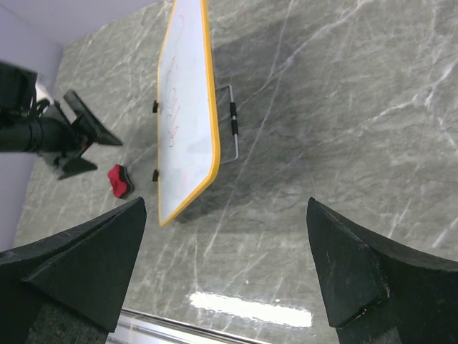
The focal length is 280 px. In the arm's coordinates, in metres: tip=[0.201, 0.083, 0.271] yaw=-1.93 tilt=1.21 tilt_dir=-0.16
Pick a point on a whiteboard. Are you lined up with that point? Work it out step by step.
Whiteboard: pixel (188, 132)
Spot straight below the gripper: (329, 234)
Offset right in the picture: about -0.123 m
Offset up in the picture: about 0.114 m
Picture right, in the arm's axes = (cos(yaw), sin(yaw)) = (cos(-1.93), sin(-1.93)) = (-0.352, -0.936)
Picture up, in the arm's axes = (-sin(yaw), cos(yaw)) = (0.936, -0.352)
Move = offset right * picture right + offset up * picture up = -0.123 * (-0.352, -0.936) + 0.114 * (0.936, -0.352) = (0.150, 0.075) m
Target = tip + move = (0.201, 0.083) + (0.150, 0.075) = (0.351, 0.158) m
Length of the move = sqrt(0.150^2 + 0.075^2) = 0.168 m
Lined up (within 0.02 m)? 0.168 >= 0.02, so no
